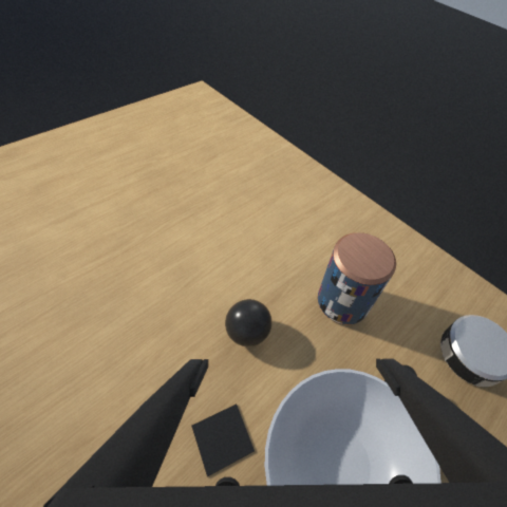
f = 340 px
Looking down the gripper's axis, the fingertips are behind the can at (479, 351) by 24 cm.
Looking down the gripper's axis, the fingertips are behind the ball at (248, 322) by 22 cm.
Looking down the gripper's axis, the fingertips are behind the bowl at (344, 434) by 19 cm.
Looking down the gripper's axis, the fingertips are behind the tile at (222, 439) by 18 cm.
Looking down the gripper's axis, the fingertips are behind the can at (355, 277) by 21 cm.
